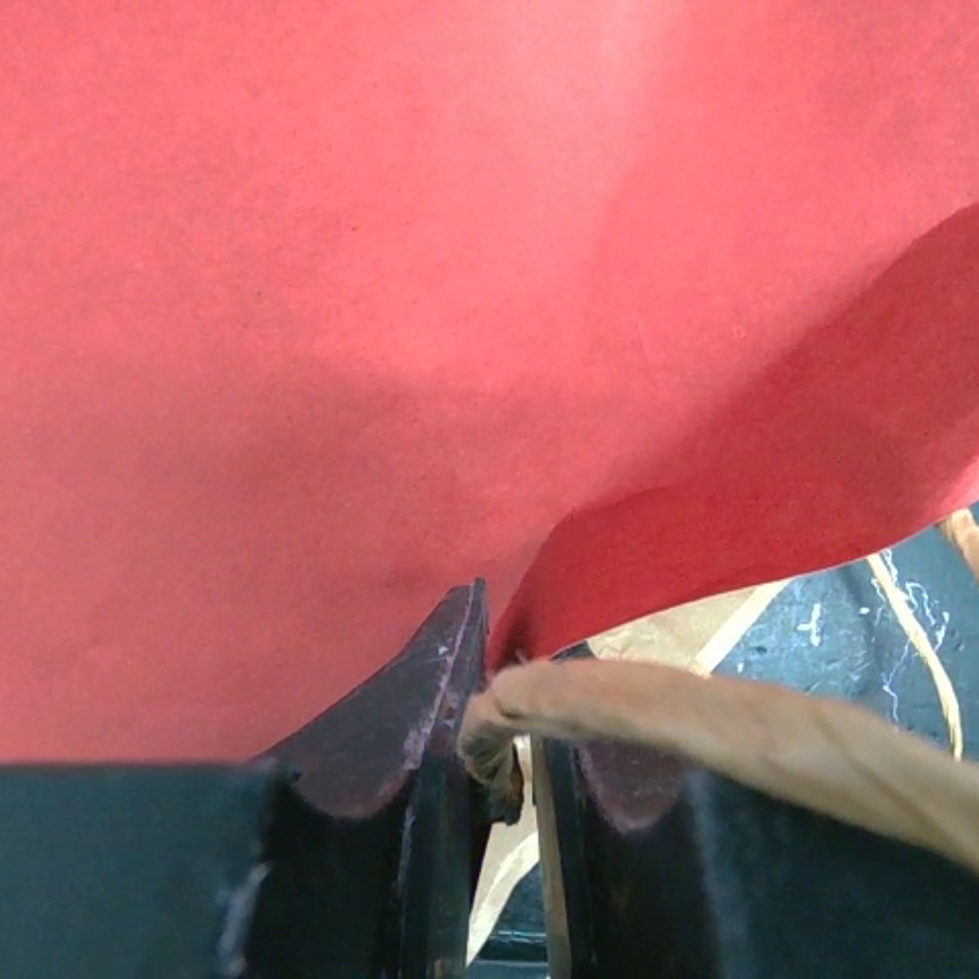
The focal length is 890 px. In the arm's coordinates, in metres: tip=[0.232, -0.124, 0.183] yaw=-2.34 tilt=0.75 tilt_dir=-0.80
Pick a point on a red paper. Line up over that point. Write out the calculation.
Red paper: pixel (235, 317)
Spot straight below the gripper: (502, 536)
Offset right in the image ≈ -0.065 m
Offset up in the image ≈ 0.054 m
Image right, in the arm's axes = (cos(yaw), sin(yaw)) = (cos(-2.34), sin(-2.34)) = (-0.696, -0.718)
Image up, in the arm's axes = (-sin(yaw), cos(yaw)) = (0.718, -0.696)
Move = offset right × image right + offset up × image up = -0.065 × (-0.696, -0.718) + 0.054 × (0.718, -0.696) = (0.084, 0.009) m
Goal = tip + move = (0.232, -0.124) + (0.084, 0.009) = (0.316, -0.115) m
Distance to move = √(0.084² + 0.009²) = 0.084 m
Lined up before the move (within 0.02 m)? 0.084 ≥ 0.02, so no
